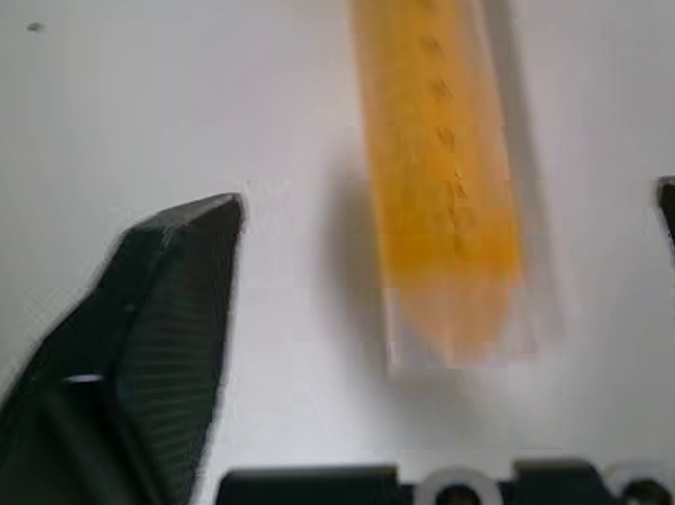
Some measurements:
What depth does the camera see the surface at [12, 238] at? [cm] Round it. Roughly 15 centimetres from the viewpoint.
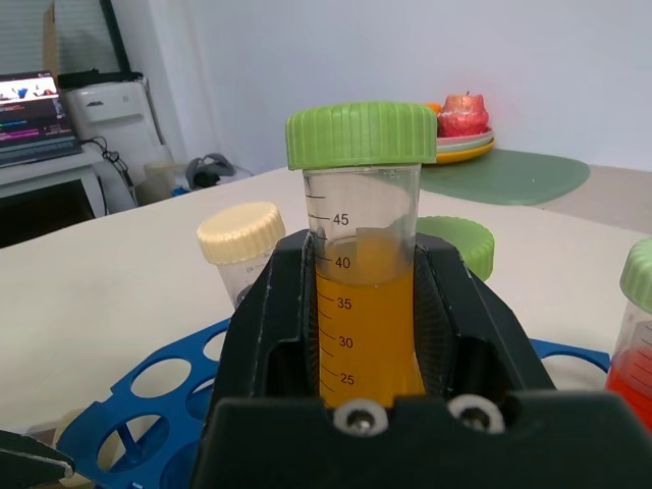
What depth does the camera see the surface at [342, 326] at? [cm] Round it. Roughly 9 centimetres from the viewpoint.
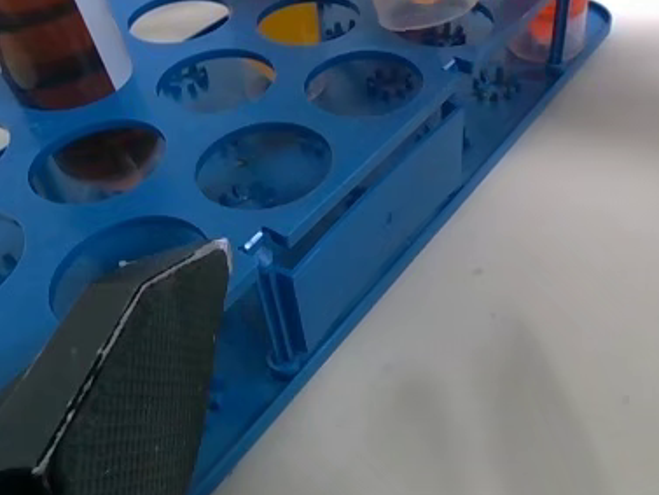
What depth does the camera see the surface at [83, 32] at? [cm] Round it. Roughly 16 centimetres from the viewpoint.
